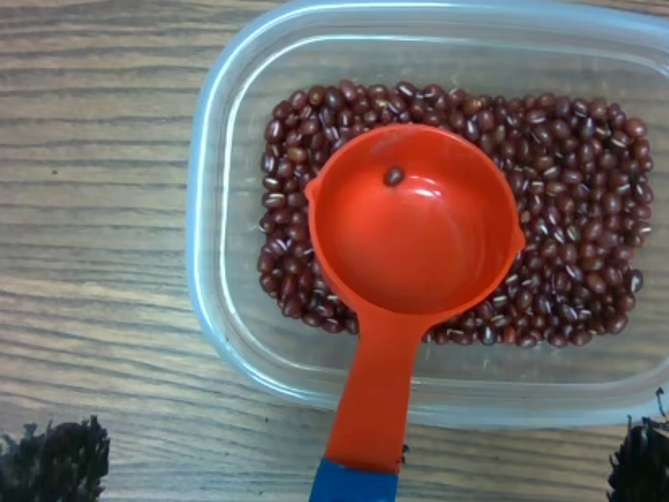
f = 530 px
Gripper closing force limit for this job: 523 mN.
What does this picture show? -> A scoop with a single bean in it rests over a clear plastic container of dark red beans on a wood-grain surface.
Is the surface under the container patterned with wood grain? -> Yes, it has a wood-grain pattern.
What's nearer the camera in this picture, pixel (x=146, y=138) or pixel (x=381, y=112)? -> Pixel (x=381, y=112).
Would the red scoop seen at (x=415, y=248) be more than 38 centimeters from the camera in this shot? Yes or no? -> No.
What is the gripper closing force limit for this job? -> 523 mN
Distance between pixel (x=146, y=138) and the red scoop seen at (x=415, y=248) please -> 12.5 centimeters.
